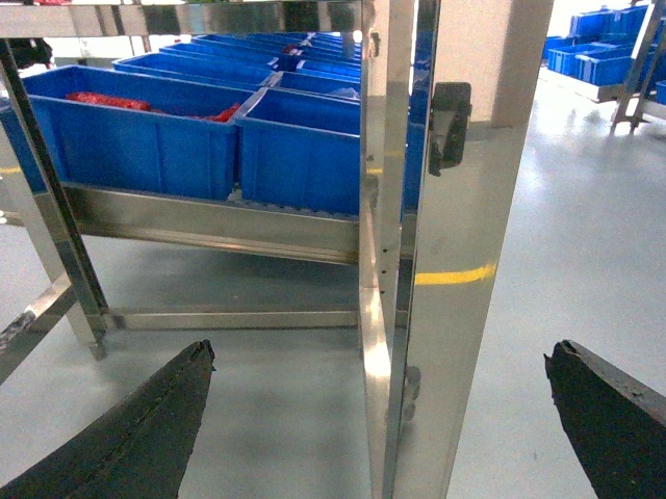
The spot at (331, 254) has a depth from the camera of 0.90 m.
From the lens, the spot at (465, 217) is about 0.17 m away.
Measured from the camera, the closer of the spot at (235, 199) and the spot at (210, 356) is the spot at (210, 356).
Looking at the spot at (106, 353) and the spot at (503, 194), the one further back is the spot at (106, 353).
